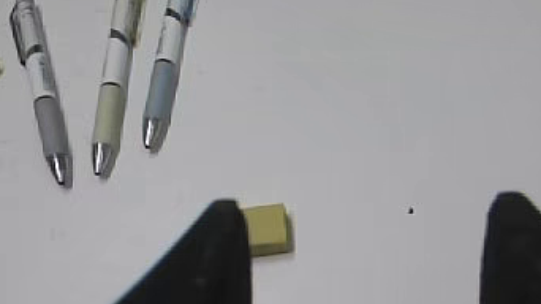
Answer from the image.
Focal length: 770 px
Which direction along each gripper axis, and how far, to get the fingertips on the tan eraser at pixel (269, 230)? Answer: 1.7 inches to the left; 5.2 inches down; 8.0 inches forward
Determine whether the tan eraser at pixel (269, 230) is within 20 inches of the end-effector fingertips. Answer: Yes
